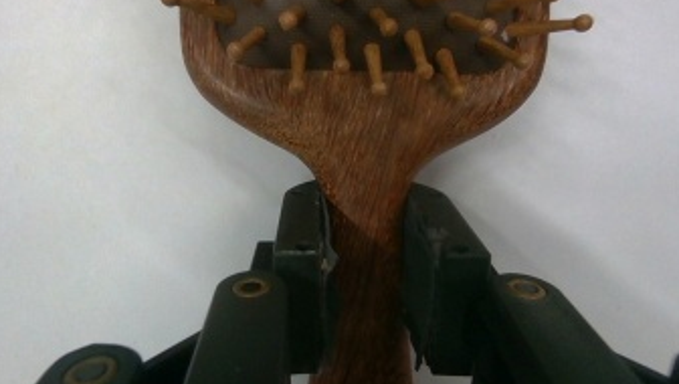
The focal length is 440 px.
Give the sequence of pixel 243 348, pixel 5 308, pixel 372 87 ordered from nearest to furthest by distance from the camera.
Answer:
1. pixel 243 348
2. pixel 372 87
3. pixel 5 308

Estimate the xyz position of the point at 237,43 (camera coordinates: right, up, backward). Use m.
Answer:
(-0.018, 0.026, -0.077)

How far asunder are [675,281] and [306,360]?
0.341 feet

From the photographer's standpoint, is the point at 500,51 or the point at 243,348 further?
the point at 500,51

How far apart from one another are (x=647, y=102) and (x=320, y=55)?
0.098m

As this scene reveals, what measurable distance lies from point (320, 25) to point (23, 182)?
89mm

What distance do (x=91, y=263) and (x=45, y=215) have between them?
0.059 ft

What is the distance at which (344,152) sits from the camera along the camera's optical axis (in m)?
0.081

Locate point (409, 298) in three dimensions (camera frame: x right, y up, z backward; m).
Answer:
(0.013, -0.020, -0.082)

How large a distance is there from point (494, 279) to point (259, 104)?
50 millimetres

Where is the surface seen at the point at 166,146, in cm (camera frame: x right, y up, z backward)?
(-4.6, 1.2, -11.4)

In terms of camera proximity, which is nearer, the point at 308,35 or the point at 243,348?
the point at 243,348

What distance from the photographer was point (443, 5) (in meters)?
0.082

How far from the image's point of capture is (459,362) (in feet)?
0.240

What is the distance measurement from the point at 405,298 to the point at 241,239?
4.8 centimetres

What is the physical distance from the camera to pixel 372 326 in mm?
84

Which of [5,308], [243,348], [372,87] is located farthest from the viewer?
[5,308]

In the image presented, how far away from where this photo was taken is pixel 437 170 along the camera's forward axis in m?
0.118

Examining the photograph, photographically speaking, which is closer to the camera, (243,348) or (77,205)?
(243,348)

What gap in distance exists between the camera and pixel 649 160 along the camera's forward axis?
121 millimetres

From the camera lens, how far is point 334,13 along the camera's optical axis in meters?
0.080

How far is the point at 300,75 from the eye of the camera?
78mm

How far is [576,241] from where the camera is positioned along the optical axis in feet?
0.385
